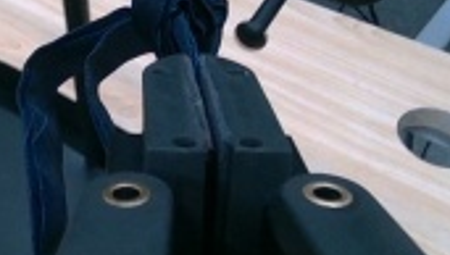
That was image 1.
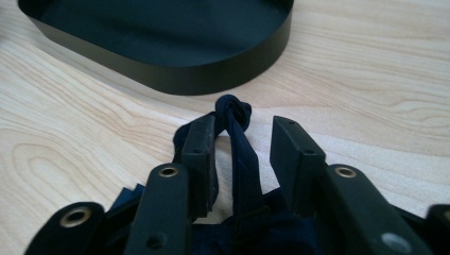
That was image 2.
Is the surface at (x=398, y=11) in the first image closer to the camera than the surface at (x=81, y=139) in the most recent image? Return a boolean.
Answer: False
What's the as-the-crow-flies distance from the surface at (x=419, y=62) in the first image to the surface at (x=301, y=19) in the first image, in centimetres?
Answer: Approximately 8.9 cm
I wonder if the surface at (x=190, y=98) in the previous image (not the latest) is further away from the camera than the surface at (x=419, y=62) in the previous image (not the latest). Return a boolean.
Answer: False
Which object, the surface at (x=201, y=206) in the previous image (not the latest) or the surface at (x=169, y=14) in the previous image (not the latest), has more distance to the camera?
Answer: The surface at (x=169, y=14) in the previous image (not the latest)
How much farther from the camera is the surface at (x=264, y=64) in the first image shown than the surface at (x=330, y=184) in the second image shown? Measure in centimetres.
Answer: 34.2 cm
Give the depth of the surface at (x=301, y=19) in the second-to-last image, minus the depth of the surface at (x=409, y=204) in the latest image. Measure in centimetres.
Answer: 32.8 cm
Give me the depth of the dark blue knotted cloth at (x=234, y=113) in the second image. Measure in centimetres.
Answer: Approximately 12.0 cm
